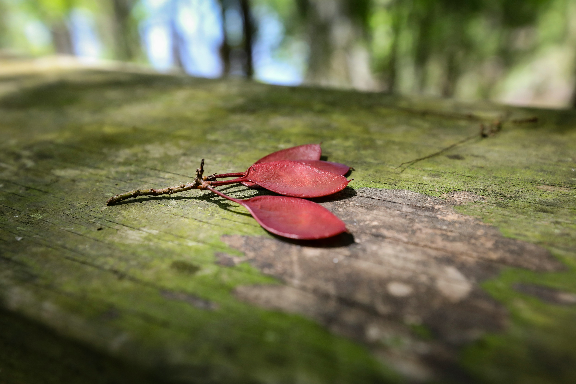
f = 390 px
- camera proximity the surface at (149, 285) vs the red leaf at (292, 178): The surface at (149, 285)
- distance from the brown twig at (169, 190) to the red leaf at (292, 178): 4.4 centimetres
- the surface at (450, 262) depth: 10.6 centimetres
